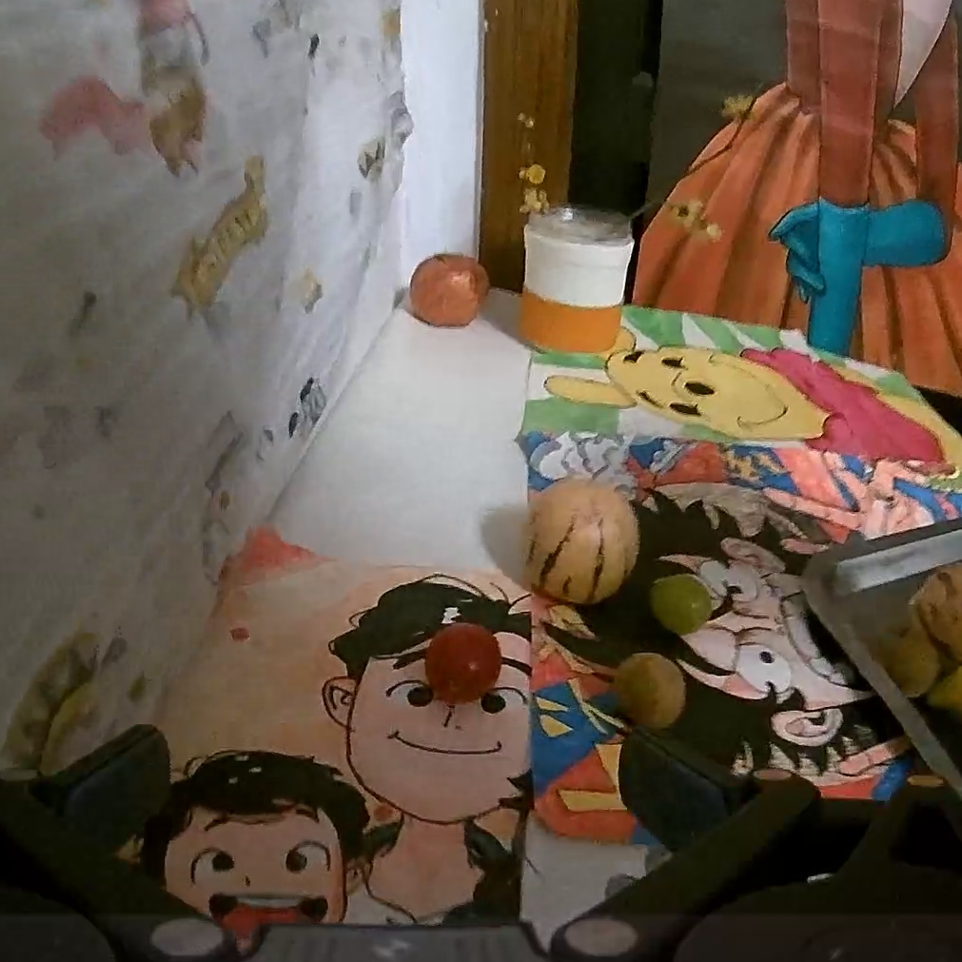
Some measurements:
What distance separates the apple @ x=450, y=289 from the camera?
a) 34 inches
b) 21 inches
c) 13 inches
b
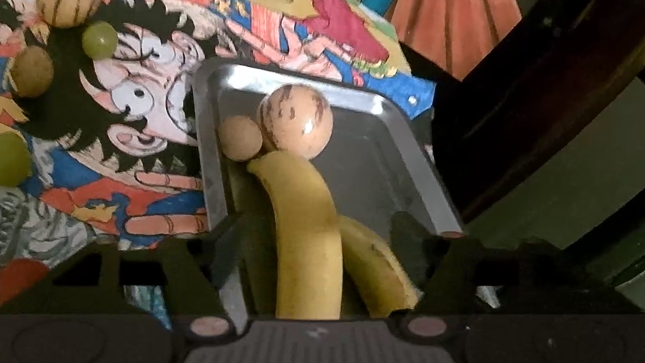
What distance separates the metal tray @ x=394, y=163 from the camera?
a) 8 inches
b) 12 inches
b
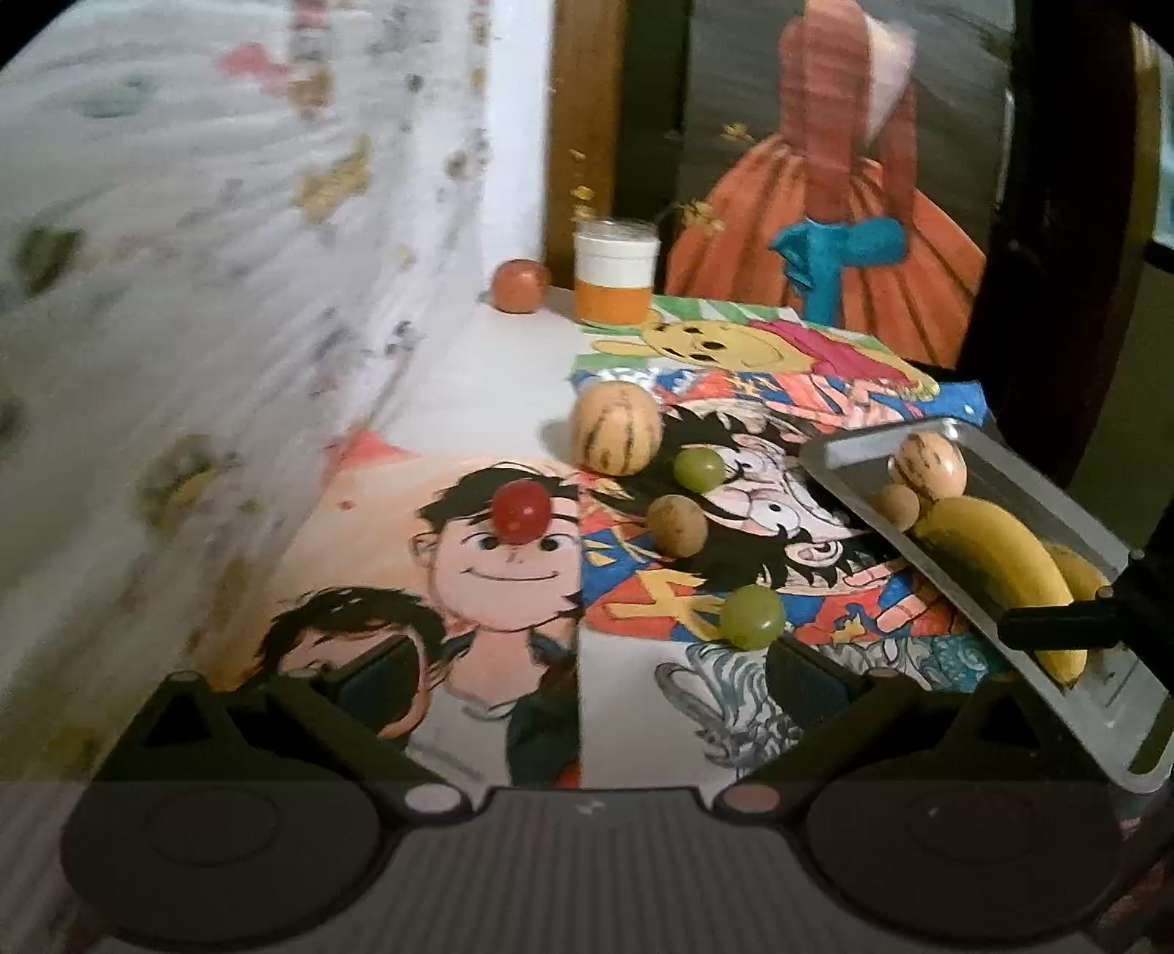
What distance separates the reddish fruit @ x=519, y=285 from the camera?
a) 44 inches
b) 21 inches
b
